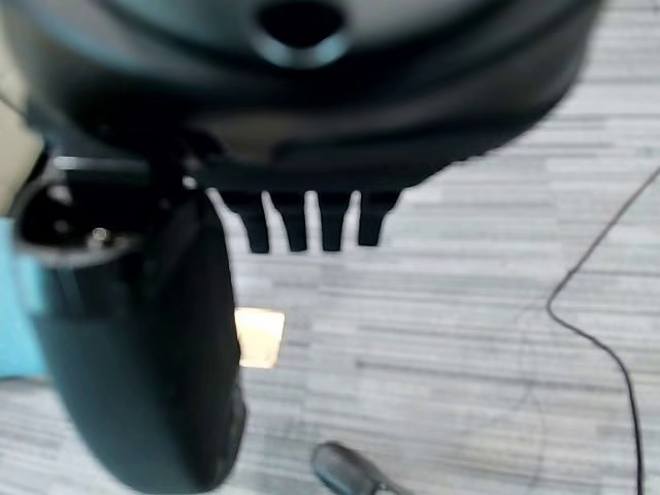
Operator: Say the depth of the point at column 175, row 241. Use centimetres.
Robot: Its depth is about 7.9 centimetres.
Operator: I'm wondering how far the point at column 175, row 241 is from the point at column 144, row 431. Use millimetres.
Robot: That's roughly 57 millimetres.
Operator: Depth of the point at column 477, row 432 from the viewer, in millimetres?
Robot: It's 553 millimetres away.
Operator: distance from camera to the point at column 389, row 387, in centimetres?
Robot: Somewhere near 59.7 centimetres.
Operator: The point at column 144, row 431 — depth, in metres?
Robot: The point at column 144, row 431 sits about 0.090 metres away.
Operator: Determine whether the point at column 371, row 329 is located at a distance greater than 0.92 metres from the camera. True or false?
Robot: False.
